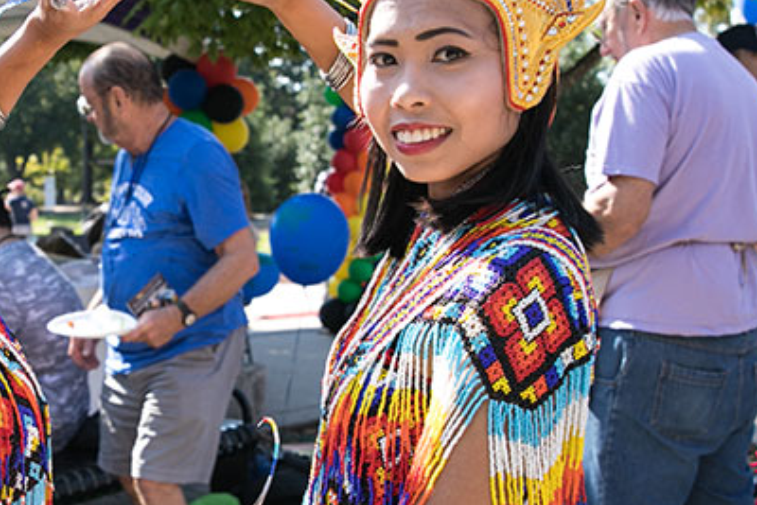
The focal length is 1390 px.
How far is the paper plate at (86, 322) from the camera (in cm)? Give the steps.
Edges: (46, 322), (138, 322)
True size ~ 28.4 cm
Apparent size = 138 - 46 = 92 px
Distance from the camera = focal length * true size / apparent size = 1390 * 28.4 / 92 = 429.1 cm
